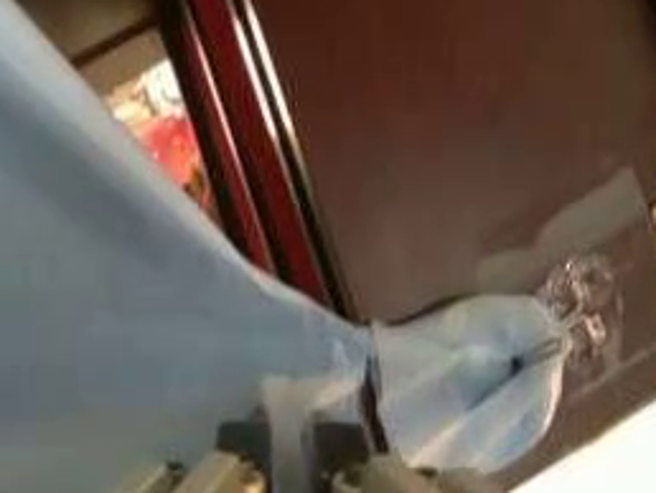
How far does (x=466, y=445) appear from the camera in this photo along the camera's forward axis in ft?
0.815

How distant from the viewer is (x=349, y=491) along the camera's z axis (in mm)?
178

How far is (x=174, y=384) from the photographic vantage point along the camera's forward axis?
0.245 m

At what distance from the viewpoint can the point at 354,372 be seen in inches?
9.30

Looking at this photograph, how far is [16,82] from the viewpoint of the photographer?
0.234 m

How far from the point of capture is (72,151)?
23.8cm
